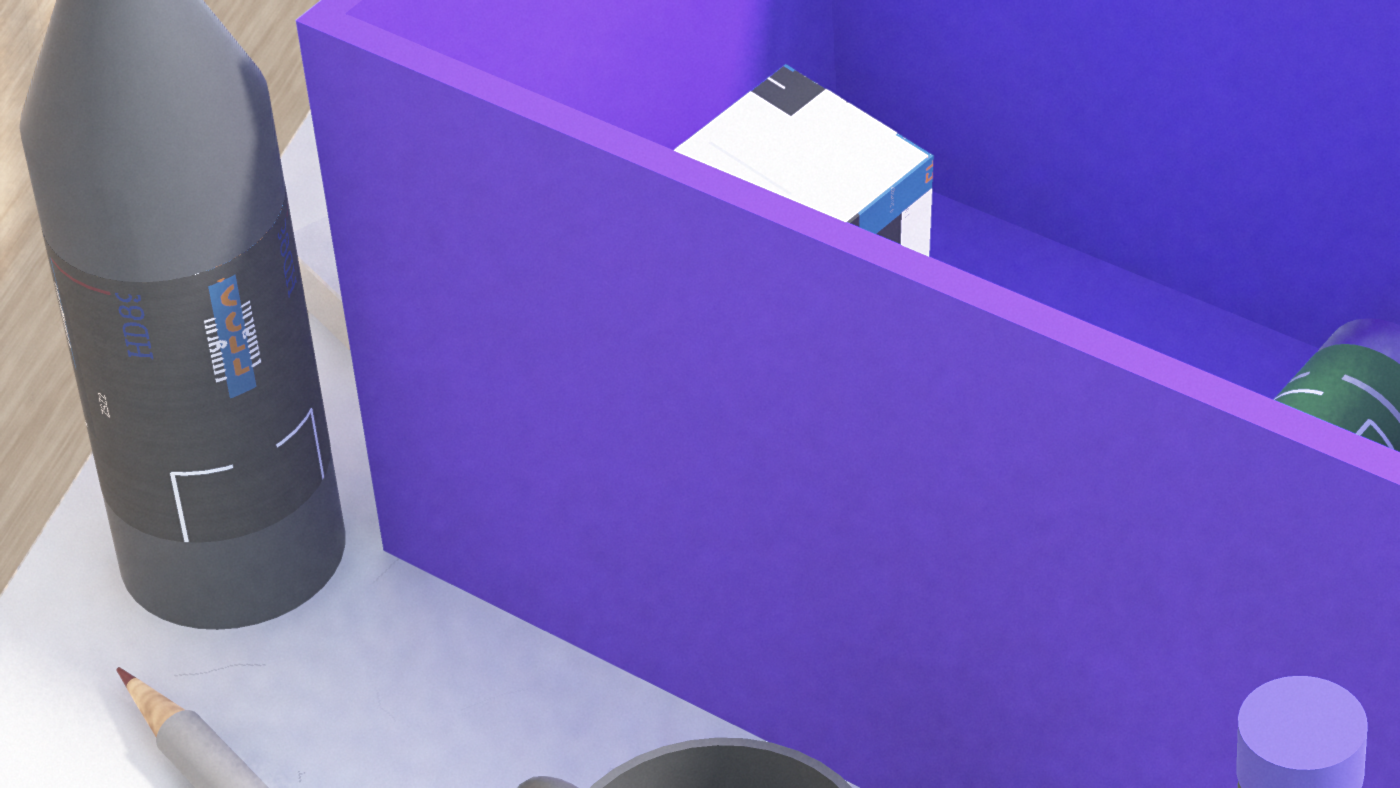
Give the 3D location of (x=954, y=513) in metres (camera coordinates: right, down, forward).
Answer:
(0.072, 0.034, 1.130)

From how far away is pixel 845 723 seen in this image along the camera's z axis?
1.226 meters

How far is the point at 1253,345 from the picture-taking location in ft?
4.516

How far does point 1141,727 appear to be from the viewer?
1135mm

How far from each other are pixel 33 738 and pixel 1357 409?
0.435 meters

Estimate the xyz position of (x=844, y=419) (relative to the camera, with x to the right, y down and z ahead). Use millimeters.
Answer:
(41, 7, 1136)

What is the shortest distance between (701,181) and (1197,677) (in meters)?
0.194

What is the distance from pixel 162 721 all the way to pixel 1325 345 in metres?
0.395

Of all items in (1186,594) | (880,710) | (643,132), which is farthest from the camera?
(643,132)

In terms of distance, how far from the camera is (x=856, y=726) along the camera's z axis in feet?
4.013

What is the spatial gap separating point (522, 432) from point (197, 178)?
0.131m

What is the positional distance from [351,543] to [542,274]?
18.8 cm

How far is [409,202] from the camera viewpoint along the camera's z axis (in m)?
1.205

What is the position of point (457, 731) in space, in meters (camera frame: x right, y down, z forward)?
(-0.077, 0.107, 1.271)

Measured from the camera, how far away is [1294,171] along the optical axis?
1.330 m

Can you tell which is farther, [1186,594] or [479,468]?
[479,468]

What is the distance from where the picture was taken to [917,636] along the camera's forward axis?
46.30 inches

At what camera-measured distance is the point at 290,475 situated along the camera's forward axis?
4.209ft

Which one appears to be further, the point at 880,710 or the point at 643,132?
the point at 643,132

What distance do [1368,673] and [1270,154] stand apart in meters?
0.313

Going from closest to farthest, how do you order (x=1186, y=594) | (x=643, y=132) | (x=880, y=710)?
(x=1186, y=594), (x=880, y=710), (x=643, y=132)

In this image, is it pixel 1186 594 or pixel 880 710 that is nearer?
pixel 1186 594

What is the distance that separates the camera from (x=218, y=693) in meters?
1.290
